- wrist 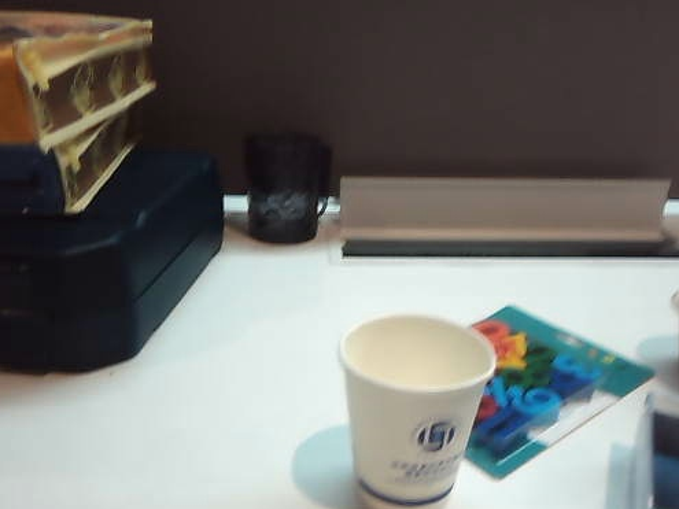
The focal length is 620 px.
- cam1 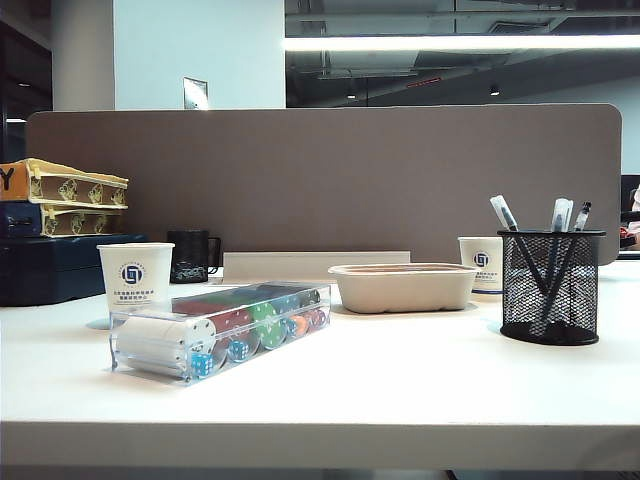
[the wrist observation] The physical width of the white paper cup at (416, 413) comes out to 2.4 in.
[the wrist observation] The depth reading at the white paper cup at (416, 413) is 10.9 in.
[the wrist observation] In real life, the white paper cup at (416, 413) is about 3.9 in long.
